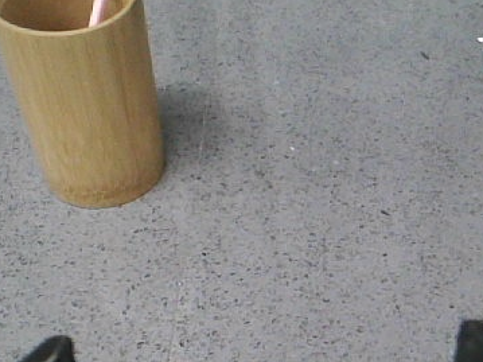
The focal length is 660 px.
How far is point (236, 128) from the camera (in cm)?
46.5
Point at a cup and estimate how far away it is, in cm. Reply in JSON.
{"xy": [81, 77], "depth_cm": 33.2}
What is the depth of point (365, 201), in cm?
42.2
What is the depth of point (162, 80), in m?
0.500
